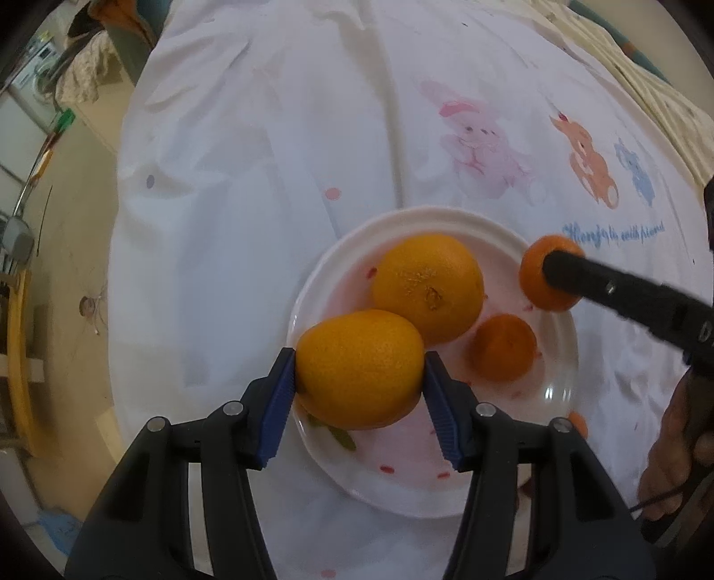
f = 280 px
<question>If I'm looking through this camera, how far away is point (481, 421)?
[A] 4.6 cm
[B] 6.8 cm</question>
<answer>B</answer>
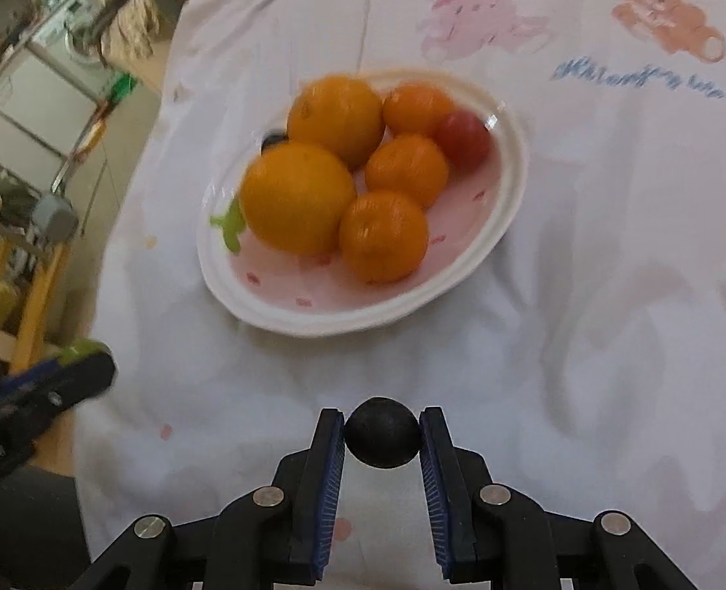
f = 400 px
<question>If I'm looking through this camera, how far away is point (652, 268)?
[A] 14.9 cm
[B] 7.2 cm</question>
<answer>A</answer>
